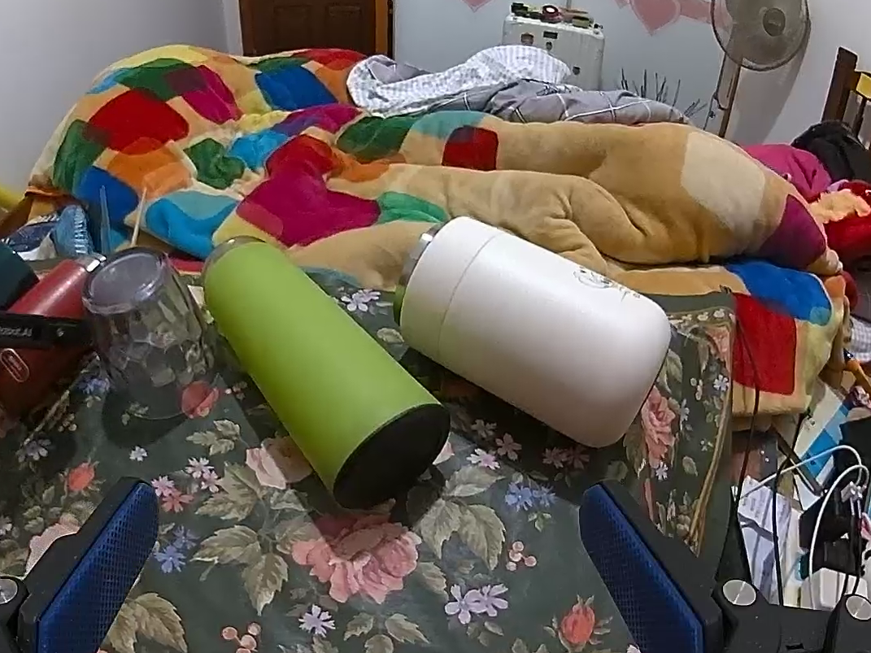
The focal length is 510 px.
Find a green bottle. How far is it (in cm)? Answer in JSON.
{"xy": [315, 368], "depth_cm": 23.4}
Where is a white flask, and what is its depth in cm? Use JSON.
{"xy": [535, 328], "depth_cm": 22.9}
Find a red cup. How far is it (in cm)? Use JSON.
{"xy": [17, 373], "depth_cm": 26.7}
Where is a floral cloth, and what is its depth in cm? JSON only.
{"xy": [381, 620], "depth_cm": 20.4}
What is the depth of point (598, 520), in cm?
10.4
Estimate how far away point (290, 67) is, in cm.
94.2
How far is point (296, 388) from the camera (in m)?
0.236
